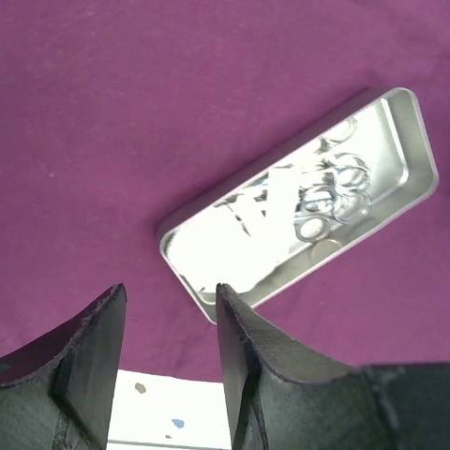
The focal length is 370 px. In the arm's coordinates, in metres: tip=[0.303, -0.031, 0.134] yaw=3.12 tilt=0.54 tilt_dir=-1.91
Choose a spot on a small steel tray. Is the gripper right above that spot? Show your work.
Small steel tray: at (390, 141)
Spot straight below the gripper: (147, 208)
Gap right in the picture ~ 0.186 m
Gap up in the picture ~ 0.046 m
Picture right, in the arm's axes = (cos(yaw), sin(yaw)) = (cos(3.12), sin(3.12)) = (-1.000, 0.022)
Picture up, in the arm's axes = (-sin(yaw), cos(yaw)) = (-0.022, -1.000)
Move = gap right * picture right + gap up * picture up = 0.186 * (-1.000, 0.022) + 0.046 * (-0.022, -1.000) = (-0.187, -0.042) m
Target = tip + move = (0.303, -0.031) + (-0.187, -0.042) = (0.116, -0.073) m
Distance to move = sqrt((-0.187)**2 + (-0.042)**2) = 0.192 m
Lined up (within 0.02 m)? 0.192 >= 0.02, so no
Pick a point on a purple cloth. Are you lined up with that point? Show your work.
Purple cloth: at (52, 127)
Spot straight below the gripper: (147, 208)
Gap right in the picture ~ -0.057 m
Gap up in the picture ~ 0.057 m
Picture right, in the arm's axes = (cos(yaw), sin(yaw)) = (cos(3.12), sin(3.12)) = (-1.000, 0.022)
Picture up, in the arm's axes = (-sin(yaw), cos(yaw)) = (-0.022, -1.000)
Move = gap right * picture right + gap up * picture up = -0.057 * (-1.000, 0.022) + 0.057 * (-0.022, -1.000) = (0.056, -0.058) m
Target = tip + move = (0.303, -0.031) + (0.056, -0.058) = (0.359, -0.089) m
Distance to move = sqrt(0.056**2 + (-0.058)**2) = 0.081 m
Lined up (within 0.02 m)? 0.081 >= 0.02, so no
